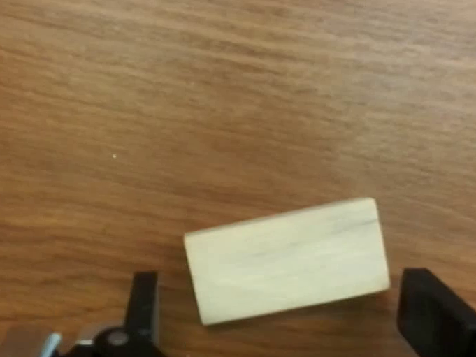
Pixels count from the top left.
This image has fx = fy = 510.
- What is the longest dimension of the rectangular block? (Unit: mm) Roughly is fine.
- Approx. 63 mm.
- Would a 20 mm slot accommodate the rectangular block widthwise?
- No.
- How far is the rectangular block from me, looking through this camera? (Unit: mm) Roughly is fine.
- Approx. 166 mm.
